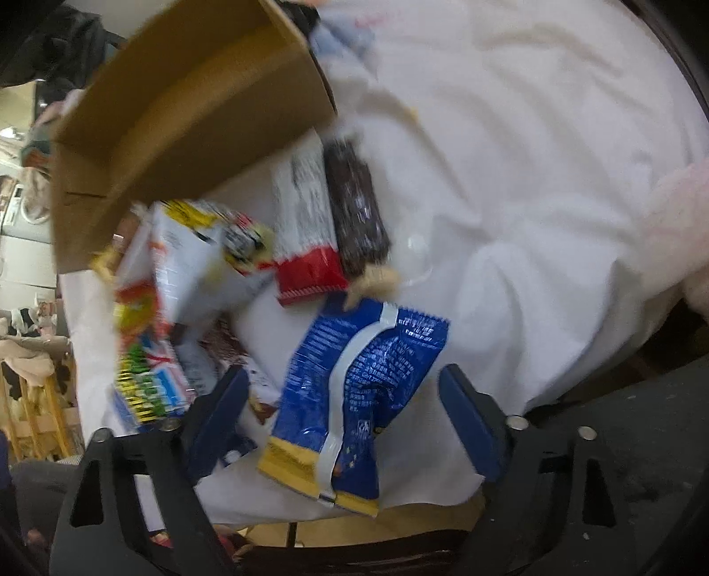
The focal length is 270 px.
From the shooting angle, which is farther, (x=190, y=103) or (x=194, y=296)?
(x=190, y=103)

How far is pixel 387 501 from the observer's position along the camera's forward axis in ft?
0.423

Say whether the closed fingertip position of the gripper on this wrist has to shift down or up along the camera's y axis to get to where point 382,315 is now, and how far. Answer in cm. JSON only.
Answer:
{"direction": "up", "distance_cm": 2.7}

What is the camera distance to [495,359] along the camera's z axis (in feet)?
0.406

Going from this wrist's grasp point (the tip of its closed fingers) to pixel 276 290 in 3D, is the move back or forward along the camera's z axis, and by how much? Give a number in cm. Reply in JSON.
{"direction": "forward", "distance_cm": 3.9}

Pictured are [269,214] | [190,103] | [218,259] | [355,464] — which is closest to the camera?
[355,464]

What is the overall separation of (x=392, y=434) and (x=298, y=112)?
0.208 meters

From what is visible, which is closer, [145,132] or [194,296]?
[194,296]

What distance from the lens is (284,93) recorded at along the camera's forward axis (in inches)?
4.95

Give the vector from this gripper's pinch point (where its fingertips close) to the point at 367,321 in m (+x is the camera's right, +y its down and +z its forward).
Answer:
(0.010, -0.024, 0.001)

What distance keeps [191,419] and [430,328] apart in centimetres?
9.9

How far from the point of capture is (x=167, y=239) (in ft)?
0.371

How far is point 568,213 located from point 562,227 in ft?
0.039

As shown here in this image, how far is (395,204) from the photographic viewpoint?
149mm

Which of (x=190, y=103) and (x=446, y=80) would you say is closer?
(x=446, y=80)

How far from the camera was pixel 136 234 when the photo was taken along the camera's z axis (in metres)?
0.134

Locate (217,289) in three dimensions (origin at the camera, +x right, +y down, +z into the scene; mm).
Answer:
(-69, -3, 139)

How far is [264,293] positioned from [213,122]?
112 millimetres

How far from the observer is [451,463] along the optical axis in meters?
0.123

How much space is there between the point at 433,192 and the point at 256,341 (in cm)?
14.2

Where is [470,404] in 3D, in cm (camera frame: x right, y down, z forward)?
(4.3, 3.7, 8.0)

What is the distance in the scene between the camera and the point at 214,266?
0.126 metres

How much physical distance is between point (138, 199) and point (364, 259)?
15.7 cm

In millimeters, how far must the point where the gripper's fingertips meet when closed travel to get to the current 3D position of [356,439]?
35

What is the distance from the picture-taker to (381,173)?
0.155 metres

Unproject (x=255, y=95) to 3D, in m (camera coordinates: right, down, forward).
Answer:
(-0.048, -0.110, 0.116)

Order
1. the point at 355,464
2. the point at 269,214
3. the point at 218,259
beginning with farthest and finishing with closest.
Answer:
the point at 269,214
the point at 218,259
the point at 355,464
